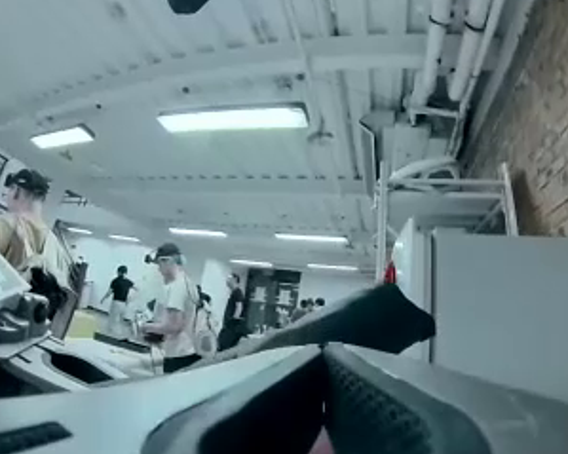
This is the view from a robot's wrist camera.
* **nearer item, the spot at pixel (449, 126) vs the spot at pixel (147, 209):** the spot at pixel (449, 126)
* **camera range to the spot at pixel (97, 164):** 3.94 meters
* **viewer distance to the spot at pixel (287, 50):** 1.63 meters
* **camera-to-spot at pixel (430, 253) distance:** 0.58 meters
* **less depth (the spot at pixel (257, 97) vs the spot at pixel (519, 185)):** the spot at pixel (519, 185)
